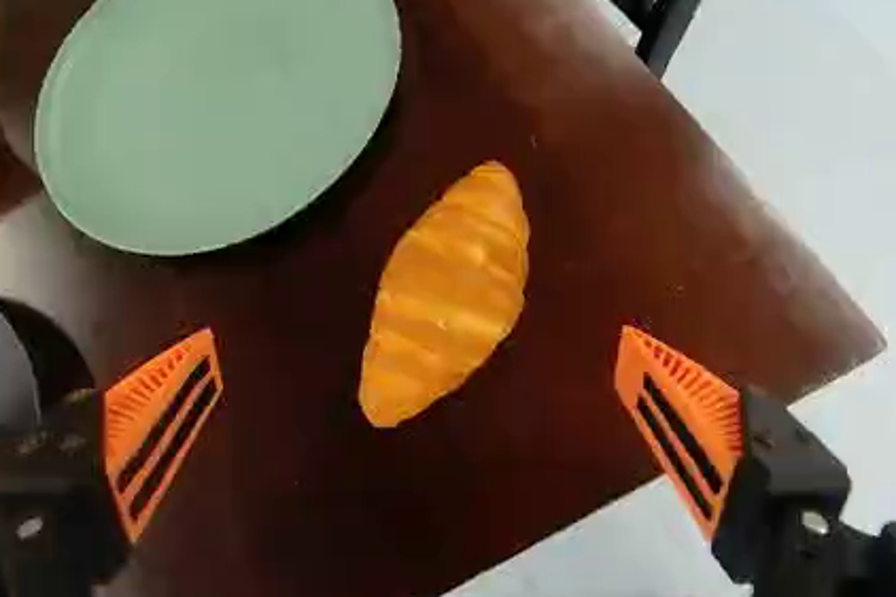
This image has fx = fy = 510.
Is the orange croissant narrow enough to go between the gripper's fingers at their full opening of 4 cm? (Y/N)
N.
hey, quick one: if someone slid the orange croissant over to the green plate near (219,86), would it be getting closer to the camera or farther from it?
Farther.
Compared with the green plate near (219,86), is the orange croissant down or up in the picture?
Down.
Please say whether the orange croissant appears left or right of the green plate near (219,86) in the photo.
Right.
